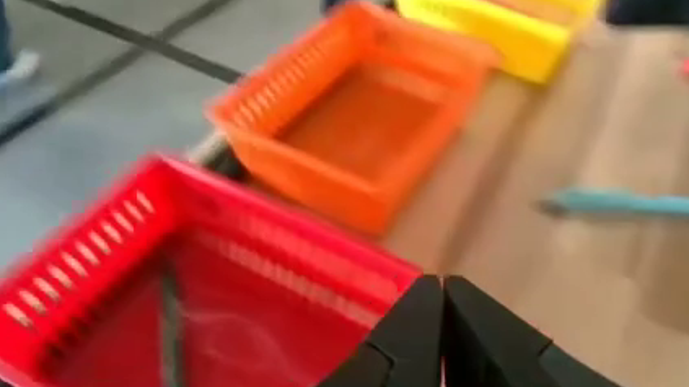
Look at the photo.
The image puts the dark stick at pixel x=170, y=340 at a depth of 251 mm.
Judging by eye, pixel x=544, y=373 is 63 mm from the camera.
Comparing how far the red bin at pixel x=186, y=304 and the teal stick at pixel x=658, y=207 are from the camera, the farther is the teal stick.
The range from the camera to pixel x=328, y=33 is 354 mm.
